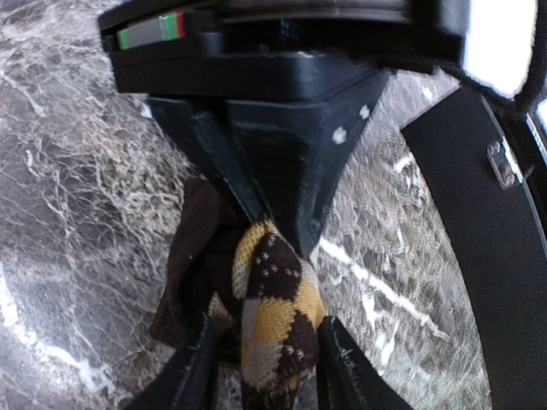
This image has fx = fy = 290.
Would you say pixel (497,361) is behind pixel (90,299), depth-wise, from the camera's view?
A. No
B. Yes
B

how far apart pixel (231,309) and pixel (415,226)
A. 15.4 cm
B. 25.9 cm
A

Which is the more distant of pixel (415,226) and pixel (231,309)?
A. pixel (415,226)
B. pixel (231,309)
A

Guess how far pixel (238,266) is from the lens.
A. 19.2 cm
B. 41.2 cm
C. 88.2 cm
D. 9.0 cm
D

